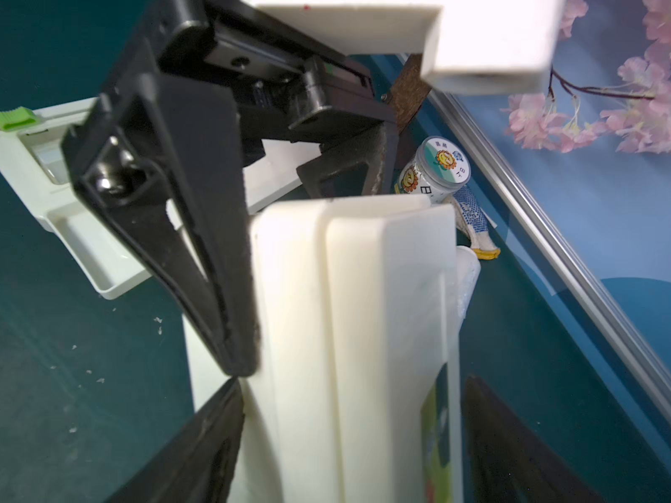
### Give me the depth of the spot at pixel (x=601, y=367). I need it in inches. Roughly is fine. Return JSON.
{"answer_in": 18}

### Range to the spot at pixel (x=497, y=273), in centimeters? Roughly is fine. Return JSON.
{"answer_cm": 48}

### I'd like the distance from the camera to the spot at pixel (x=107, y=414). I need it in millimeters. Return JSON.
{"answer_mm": 237}

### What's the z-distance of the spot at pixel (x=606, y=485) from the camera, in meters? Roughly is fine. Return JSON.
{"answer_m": 0.38}

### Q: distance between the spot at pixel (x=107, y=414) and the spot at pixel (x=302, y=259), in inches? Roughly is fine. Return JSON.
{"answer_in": 10}

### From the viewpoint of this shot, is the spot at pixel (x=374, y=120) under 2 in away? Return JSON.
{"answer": false}

